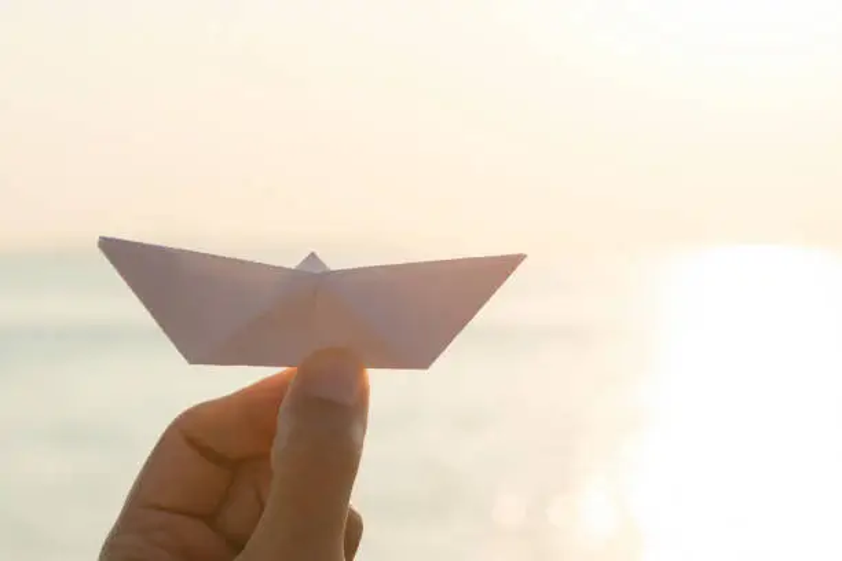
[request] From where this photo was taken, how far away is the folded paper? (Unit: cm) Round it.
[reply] 47 cm
